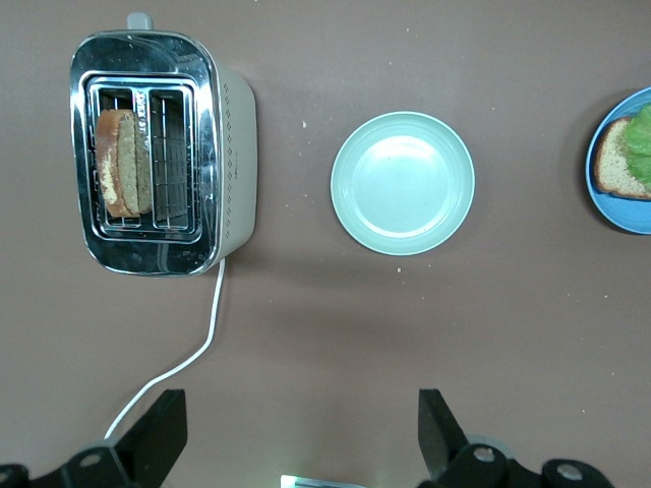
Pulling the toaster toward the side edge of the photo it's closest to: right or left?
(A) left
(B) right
A
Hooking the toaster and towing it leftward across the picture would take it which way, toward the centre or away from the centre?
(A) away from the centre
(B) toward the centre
A
